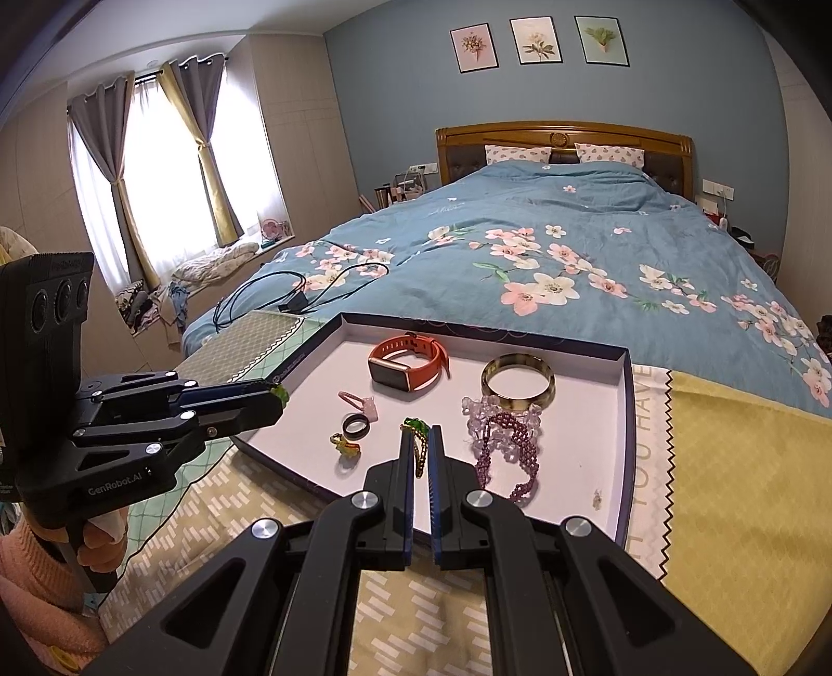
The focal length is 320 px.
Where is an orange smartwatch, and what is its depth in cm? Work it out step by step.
Location: (385, 372)
Edges: (371, 375), (445, 349)
Size in pixels = √((445 − 371)² + (375 − 349)²) = 78 px
Real size ≈ 7.0 cm
Depth = focal length × real size / size in pixels = 320 × 7.0 / 78 = 28.7 cm
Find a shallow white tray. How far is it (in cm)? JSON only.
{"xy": [587, 440], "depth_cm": 19.9}
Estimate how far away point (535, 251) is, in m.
0.624
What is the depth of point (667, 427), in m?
0.185
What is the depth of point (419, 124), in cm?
198.1
